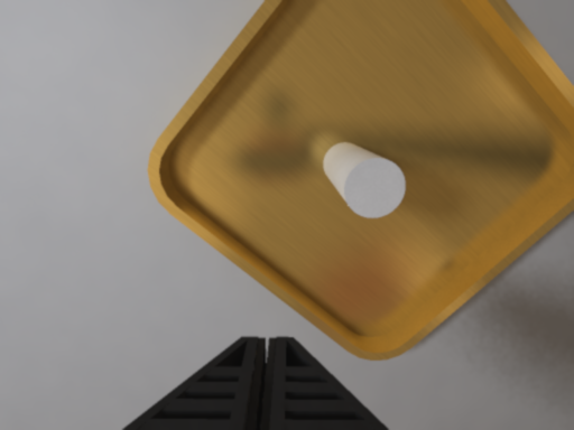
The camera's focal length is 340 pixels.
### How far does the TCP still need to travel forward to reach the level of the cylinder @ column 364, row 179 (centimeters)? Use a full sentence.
Along where the gripper points, the separation between its tips and the cylinder @ column 364, row 179 is 7.6 cm.

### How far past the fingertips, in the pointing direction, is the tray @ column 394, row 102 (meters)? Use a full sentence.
Ignoring sideways offset, the tray @ column 394, row 102 is ahead of the fingertips along the gripper's pointing direction by 0.151 m.

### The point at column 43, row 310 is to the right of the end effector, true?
No

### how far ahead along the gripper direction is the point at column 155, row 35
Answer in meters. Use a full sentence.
Projected onto the approach axis, the distance from the fingertips to the point at column 155, row 35 comes to 0.150 m.

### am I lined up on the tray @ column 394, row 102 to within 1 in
No

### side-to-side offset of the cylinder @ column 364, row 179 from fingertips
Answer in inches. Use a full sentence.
For the fingers to line up with the cylinder @ column 364, row 179, the hand should shift 1.5 in right.

